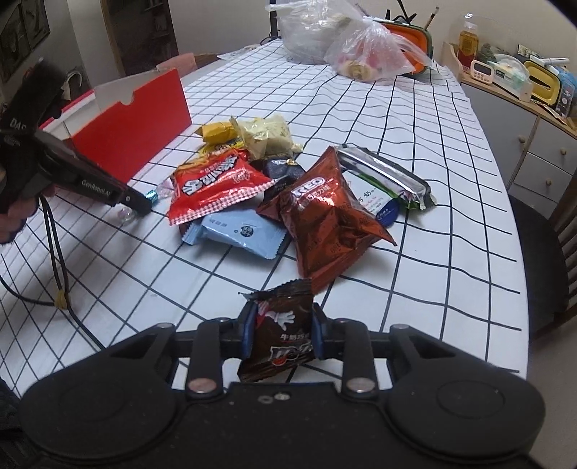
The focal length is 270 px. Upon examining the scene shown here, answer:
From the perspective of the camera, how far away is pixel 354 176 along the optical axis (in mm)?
258

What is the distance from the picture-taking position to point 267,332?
0.388 ft

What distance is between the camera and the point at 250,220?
0.228m

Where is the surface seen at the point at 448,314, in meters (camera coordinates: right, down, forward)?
(0.128, 0.053, 0.176)

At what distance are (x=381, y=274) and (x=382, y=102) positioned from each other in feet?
1.198

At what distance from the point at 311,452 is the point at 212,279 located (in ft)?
0.618

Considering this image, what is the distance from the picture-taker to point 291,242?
0.229m

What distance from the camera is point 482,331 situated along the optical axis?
162 mm

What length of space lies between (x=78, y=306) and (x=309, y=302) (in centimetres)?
23.2

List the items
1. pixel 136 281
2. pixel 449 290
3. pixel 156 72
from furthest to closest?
pixel 156 72
pixel 136 281
pixel 449 290

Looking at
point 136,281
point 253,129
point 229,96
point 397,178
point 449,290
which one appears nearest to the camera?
point 449,290

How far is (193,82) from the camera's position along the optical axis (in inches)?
23.70

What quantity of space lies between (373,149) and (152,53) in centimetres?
379.3

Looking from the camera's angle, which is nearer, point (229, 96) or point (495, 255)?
point (495, 255)

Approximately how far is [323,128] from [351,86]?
220 millimetres

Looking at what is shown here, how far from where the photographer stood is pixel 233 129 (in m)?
0.323

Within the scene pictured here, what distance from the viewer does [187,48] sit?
104.4cm

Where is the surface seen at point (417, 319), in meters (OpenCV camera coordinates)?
(0.099, 0.055, 0.177)

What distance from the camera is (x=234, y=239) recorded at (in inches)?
8.29

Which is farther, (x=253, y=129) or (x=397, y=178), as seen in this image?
(x=253, y=129)

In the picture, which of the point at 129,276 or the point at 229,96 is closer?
the point at 129,276

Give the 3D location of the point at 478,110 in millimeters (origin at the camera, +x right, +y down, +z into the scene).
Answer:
(569, -394, 554)

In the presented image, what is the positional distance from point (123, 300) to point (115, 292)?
1.5 cm
